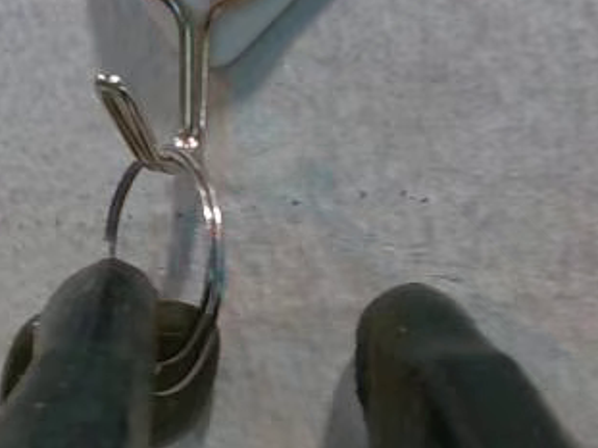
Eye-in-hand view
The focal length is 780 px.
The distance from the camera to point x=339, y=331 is 11.6 cm.
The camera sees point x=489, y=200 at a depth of 10.2 cm.
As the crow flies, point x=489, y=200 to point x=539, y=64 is 1.7 cm.
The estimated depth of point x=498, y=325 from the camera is 10.7 cm.
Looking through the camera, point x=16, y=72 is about 12.8 cm away.
